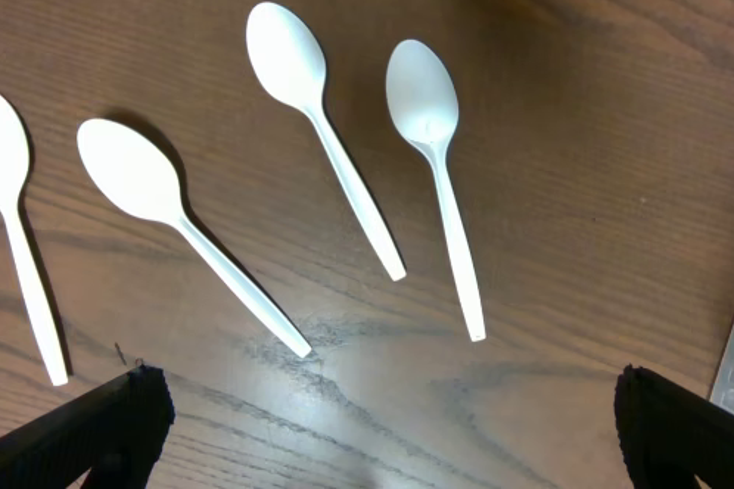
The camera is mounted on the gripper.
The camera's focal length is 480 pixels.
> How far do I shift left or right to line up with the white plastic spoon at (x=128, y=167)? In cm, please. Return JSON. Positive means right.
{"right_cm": -13.9}
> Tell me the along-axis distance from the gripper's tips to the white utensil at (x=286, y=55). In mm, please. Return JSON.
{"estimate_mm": 201}
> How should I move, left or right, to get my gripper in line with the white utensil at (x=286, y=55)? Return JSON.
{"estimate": "left"}
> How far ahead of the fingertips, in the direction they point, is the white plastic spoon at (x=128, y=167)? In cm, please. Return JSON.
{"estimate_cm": 17.3}
